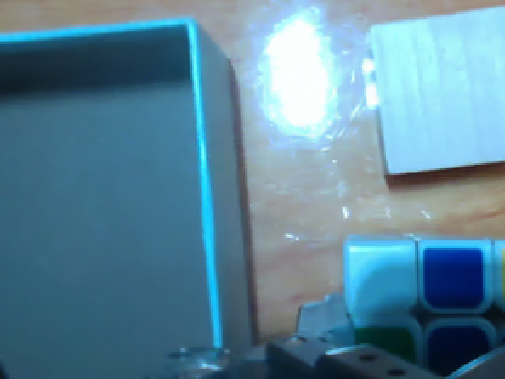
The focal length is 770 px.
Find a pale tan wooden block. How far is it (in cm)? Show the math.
Position in the image: (458, 116)
Opposite edges: (441, 17), (462, 165)
Size in pixels = √((462 - 441)² + (165 - 17)²) = 149 px
Actual size ≈ 4.8 cm
Depth = focal length × actual size / size in pixels = 770 × 4.8 / 149 = 24.8 cm
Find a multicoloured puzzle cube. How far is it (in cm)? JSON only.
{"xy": [449, 294], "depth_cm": 17.2}
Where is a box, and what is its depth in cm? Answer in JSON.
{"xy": [11, 157], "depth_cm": 29.8}
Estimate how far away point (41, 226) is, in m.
0.30
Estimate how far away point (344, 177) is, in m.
0.30
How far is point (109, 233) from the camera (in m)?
0.29
